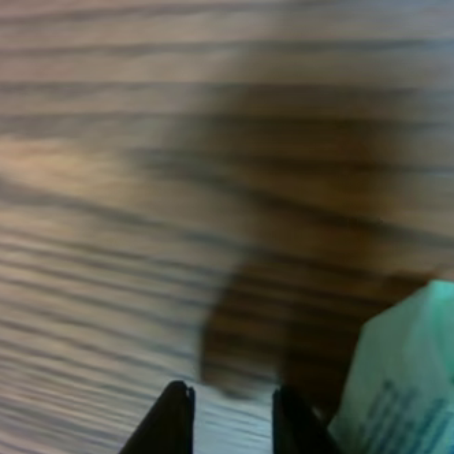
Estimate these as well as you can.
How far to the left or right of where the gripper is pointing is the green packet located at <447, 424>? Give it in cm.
right by 3.5 cm
